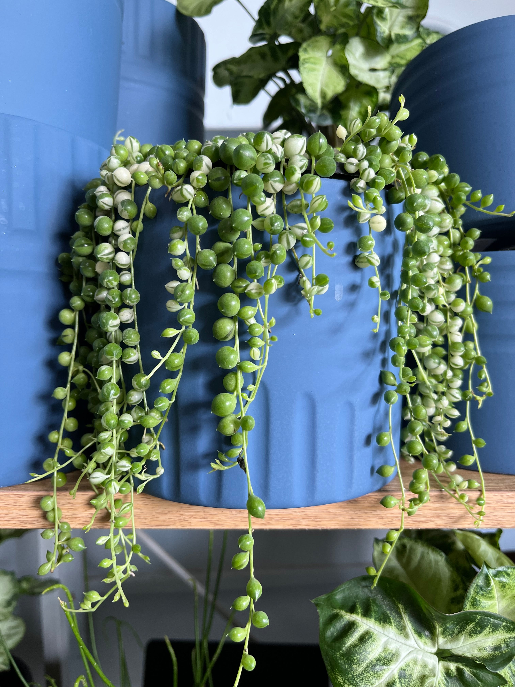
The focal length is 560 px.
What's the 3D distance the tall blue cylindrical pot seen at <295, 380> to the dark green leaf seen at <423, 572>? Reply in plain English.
The direct distance between the tall blue cylindrical pot seen at <295, 380> and the dark green leaf seen at <423, 572> works out to 5.7 in.
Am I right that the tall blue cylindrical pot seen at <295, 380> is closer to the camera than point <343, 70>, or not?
yes
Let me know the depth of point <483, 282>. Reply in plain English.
Point <483, 282> sits 9.5 in from the camera.
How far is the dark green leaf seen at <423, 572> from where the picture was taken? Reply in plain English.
Measured from the camera, the dark green leaf seen at <423, 572> is 11.0 in away.
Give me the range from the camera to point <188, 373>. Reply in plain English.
Point <188, 373> has a depth from the camera of 7.9 in.
